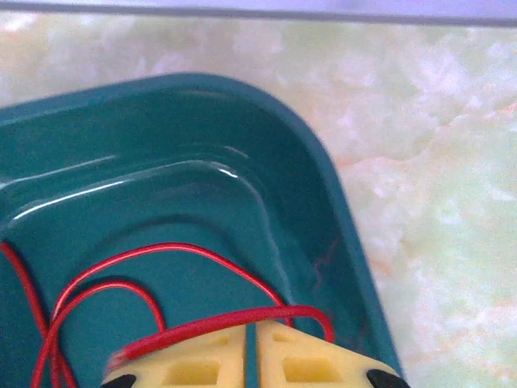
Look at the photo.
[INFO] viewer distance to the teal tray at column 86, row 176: 0.153 meters.
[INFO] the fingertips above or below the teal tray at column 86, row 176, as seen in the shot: Below.
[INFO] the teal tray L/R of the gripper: Left.
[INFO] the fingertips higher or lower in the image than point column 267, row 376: Higher.
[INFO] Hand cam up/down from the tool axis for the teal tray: Up.
